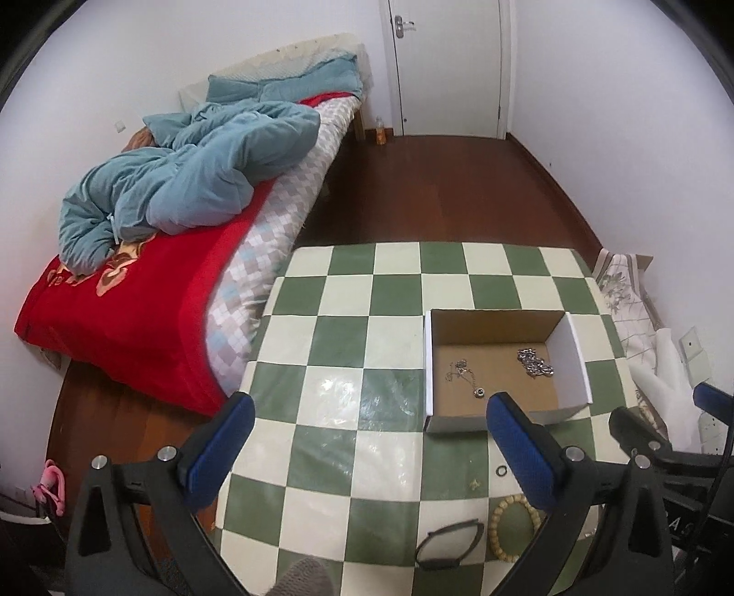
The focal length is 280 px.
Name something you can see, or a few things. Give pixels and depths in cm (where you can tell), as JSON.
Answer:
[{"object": "black band", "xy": [450, 543]}, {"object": "heavy silver chain", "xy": [535, 363]}, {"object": "bed", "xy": [138, 294], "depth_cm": 43.3}, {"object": "thin pendant necklace", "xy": [466, 377]}, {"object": "wooden bead bracelet", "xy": [512, 523]}, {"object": "green-and-white checked table", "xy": [349, 349], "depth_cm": 37.7}]

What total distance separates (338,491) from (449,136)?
245.3 centimetres

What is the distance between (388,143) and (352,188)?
758mm

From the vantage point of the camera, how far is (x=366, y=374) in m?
0.352

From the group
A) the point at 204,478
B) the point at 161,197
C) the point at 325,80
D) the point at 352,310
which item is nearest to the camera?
the point at 204,478

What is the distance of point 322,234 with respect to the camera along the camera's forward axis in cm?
126.9

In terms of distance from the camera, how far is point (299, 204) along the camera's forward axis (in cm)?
64.9

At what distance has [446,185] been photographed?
56.63 inches

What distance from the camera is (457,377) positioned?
0.332 metres

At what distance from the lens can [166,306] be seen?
39.9 cm

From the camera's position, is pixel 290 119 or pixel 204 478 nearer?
pixel 204 478

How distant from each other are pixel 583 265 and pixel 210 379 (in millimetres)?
717

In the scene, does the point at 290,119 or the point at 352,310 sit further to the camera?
the point at 290,119

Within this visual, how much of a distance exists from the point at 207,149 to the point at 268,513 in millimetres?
628

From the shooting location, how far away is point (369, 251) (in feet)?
1.594

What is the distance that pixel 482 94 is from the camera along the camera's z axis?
1575mm

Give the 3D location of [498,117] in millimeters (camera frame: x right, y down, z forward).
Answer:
(1055, -1583, 1713)

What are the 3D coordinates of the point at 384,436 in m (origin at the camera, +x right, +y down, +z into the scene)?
(0.017, 0.144, 0.302)
